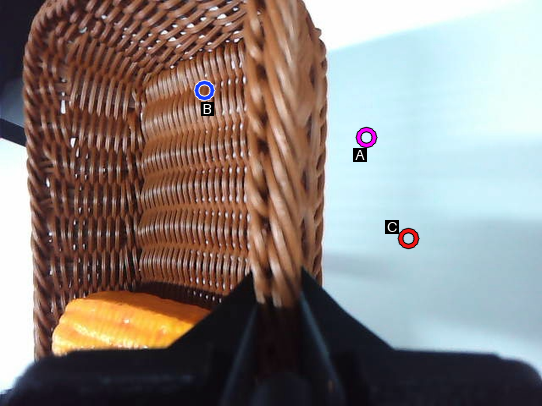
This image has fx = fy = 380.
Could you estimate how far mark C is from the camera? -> 26.2 cm.
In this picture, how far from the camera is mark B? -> 21.2 cm.
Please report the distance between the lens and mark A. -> 30.2 cm.
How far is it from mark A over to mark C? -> 8.8 cm.
